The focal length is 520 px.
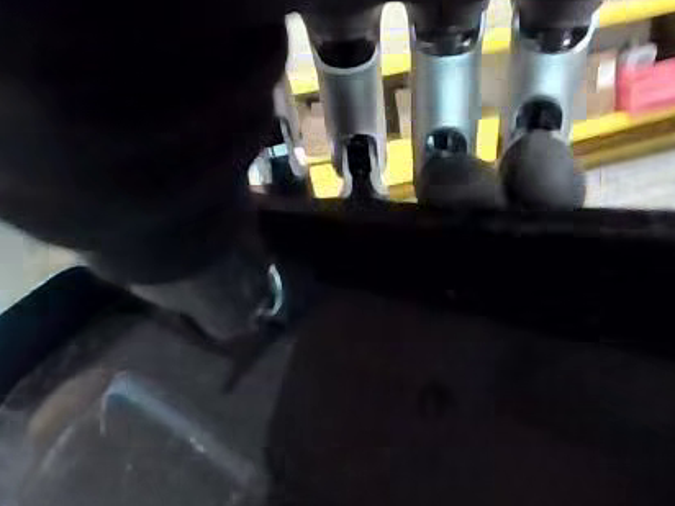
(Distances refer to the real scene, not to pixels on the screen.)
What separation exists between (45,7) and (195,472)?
0.14 m

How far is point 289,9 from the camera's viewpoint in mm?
68

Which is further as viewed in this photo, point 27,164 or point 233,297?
point 233,297

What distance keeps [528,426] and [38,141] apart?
119mm

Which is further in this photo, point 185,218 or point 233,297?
point 233,297

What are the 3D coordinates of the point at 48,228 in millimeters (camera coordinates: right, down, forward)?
(-63, -6, 116)

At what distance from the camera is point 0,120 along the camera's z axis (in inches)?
3.23

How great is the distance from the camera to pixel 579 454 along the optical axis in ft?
0.41

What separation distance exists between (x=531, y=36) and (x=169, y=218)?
113mm

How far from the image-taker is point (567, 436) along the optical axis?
12.5 cm

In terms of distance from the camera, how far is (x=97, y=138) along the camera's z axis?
2.90 inches

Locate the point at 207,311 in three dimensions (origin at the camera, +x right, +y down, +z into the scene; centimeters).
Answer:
(-3.2, 1.4, 12.9)

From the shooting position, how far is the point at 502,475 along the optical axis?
121 millimetres

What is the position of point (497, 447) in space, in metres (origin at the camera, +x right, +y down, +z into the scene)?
(0.039, 0.048, 0.125)

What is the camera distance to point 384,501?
123mm

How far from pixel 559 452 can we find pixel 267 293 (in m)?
0.09

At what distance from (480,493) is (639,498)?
3.8 centimetres

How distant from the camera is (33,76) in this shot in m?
0.08

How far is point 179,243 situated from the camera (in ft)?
0.31

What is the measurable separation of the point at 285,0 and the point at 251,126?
0.02 metres
